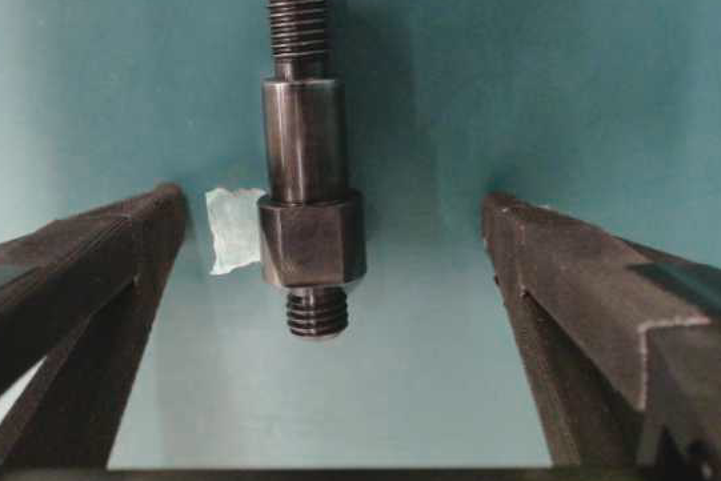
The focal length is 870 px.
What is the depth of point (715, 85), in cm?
16.4
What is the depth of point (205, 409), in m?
0.177
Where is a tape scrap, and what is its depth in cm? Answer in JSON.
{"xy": [235, 229], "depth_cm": 16.6}
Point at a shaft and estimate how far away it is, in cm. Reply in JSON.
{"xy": [304, 192], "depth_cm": 16.1}
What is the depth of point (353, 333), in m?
0.174
